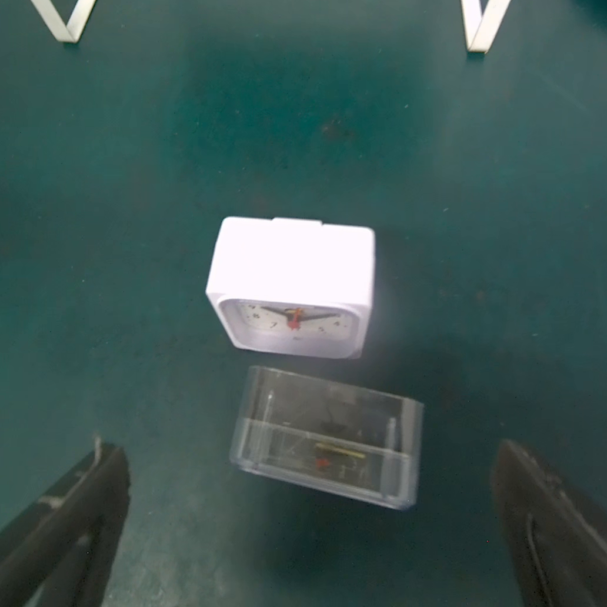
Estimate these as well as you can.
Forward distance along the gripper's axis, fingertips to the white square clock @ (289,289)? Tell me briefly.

60 mm ahead.

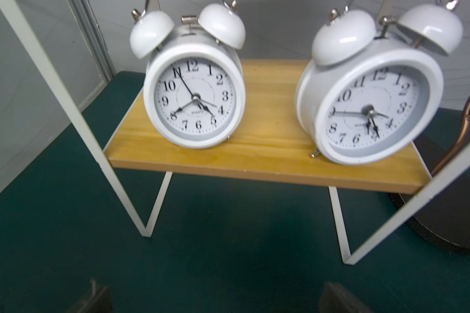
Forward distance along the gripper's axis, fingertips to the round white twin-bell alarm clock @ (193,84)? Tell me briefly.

127 mm ahead.

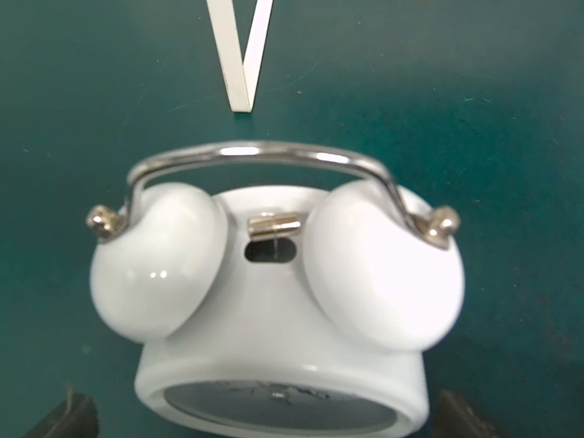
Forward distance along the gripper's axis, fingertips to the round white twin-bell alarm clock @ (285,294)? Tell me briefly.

7 mm ahead.

